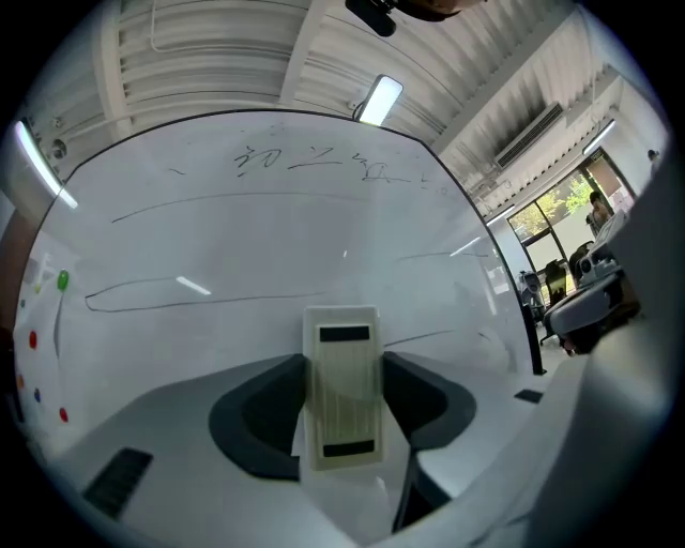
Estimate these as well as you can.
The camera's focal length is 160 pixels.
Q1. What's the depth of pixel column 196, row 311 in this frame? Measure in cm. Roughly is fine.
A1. It's about 12 cm away.

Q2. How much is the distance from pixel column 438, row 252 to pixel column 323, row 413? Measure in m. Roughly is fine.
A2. It's about 0.25 m.

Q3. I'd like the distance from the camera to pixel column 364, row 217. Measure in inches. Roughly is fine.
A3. Looks like 9 in.

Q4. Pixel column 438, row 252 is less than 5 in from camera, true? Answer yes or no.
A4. No.

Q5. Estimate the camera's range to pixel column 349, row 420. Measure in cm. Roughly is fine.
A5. Depth: 8 cm.

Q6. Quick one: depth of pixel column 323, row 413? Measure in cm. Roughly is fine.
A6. 8 cm from the camera.

